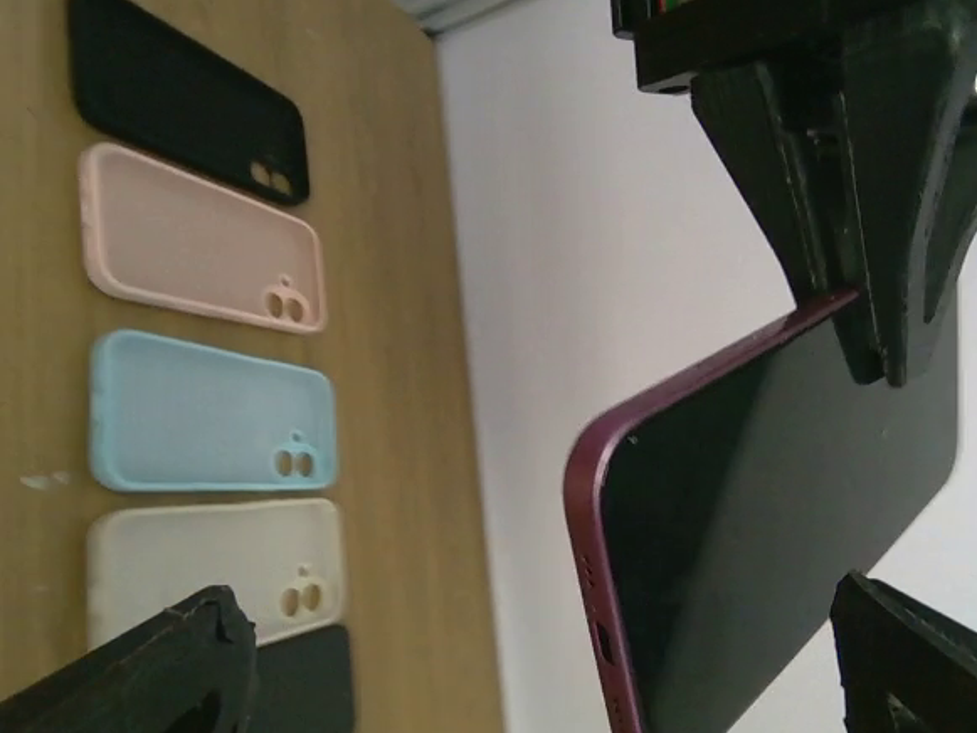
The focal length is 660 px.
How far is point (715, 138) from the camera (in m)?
0.147
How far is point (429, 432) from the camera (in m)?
0.553
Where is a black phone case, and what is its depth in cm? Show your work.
Pixel: (152, 86)
Edges: (69, 38), (308, 182)
Apparent size = √((308 - 69)² + (182 - 38)²) = 279 px
True size ≈ 15.2 cm
Depth = focal length × true size / apparent size = 660 × 15.2 / 279 = 36.0 cm
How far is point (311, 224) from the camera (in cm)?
45.8
